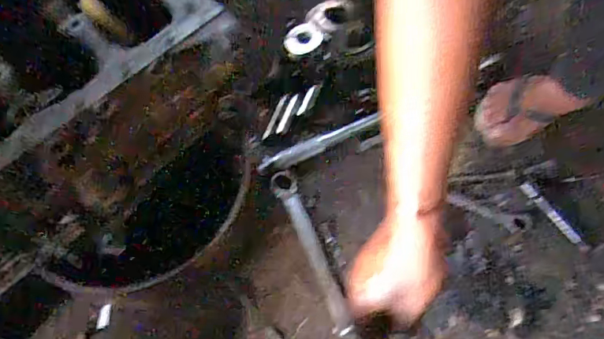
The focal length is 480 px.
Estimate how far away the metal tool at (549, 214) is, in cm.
70.5
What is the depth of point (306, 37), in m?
0.87
